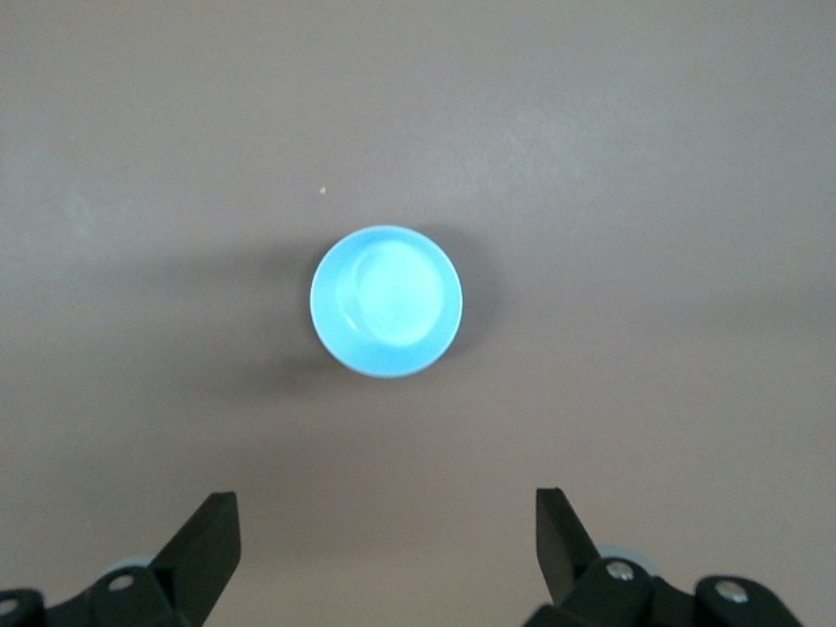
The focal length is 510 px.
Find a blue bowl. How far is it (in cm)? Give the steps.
Pixel: (384, 288)
Endpoints: (310, 301), (461, 301)
Size in the image = 461 - 310 = 151 px
Actual size ≈ 12.4 cm
Depth = focal length × actual size / size in the image = 510 × 12.4 / 151 = 41.9 cm
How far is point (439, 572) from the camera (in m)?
0.49
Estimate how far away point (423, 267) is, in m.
0.44
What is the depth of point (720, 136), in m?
0.41
